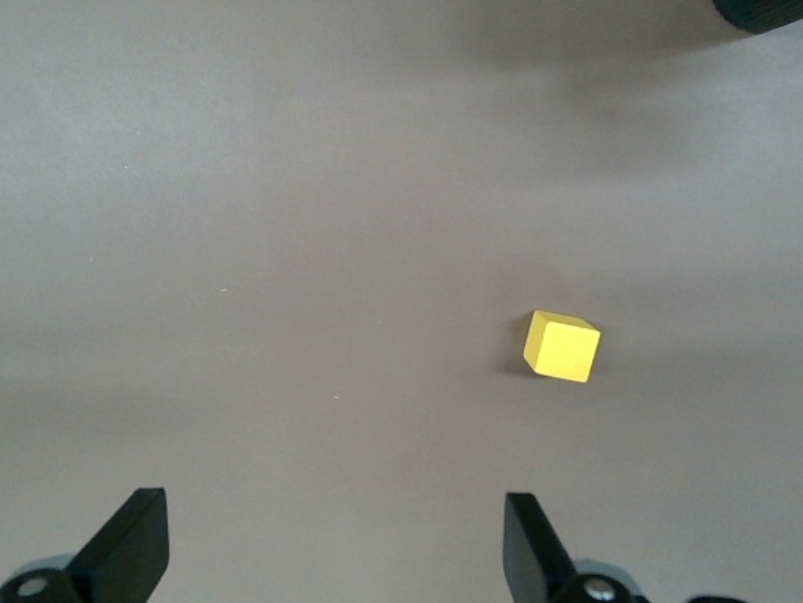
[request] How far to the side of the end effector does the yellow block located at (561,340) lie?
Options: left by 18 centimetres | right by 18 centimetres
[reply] right by 18 centimetres
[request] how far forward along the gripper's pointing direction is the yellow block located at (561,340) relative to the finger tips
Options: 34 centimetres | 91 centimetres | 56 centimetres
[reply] 34 centimetres
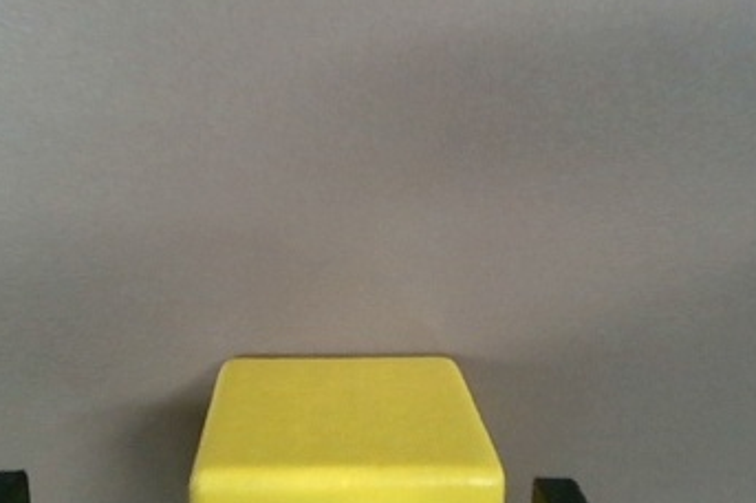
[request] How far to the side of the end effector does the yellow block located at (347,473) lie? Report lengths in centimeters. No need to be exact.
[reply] Right by 1 centimetre
